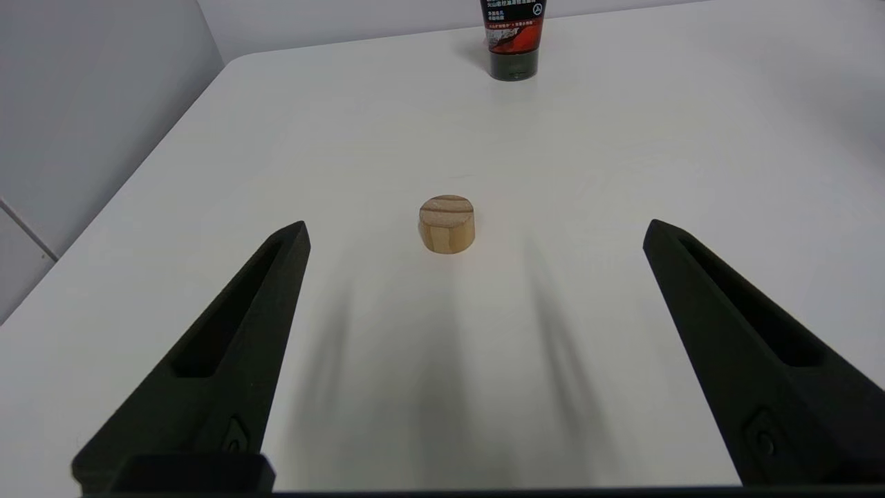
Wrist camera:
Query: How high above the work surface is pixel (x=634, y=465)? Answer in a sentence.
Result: It's 0.0 cm up.
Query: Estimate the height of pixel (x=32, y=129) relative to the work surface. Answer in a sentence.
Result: Its height is 6.6 cm.
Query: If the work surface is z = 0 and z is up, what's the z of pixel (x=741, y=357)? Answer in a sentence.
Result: It's 10.6 cm up.
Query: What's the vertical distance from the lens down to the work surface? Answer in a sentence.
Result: It's 18.0 cm up.
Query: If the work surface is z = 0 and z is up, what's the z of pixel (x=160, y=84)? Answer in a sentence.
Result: Its height is 2.8 cm.
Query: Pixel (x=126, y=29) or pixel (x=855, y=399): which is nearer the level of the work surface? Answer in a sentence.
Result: Pixel (x=126, y=29) is lower.
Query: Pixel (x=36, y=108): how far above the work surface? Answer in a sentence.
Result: Its height is 7.4 cm.
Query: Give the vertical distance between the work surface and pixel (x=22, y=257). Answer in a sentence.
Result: Its height is 1.5 cm.
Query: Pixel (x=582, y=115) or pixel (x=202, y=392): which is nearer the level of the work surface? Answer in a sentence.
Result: Pixel (x=582, y=115) is lower.
